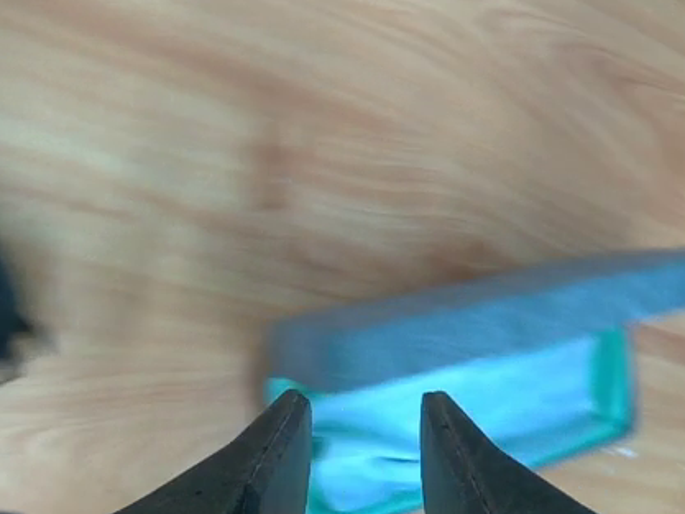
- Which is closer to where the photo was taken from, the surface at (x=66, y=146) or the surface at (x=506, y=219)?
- The surface at (x=66, y=146).
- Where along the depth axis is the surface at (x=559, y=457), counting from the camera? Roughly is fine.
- 0.29 metres.
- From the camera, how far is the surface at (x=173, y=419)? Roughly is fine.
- 0.25 metres.
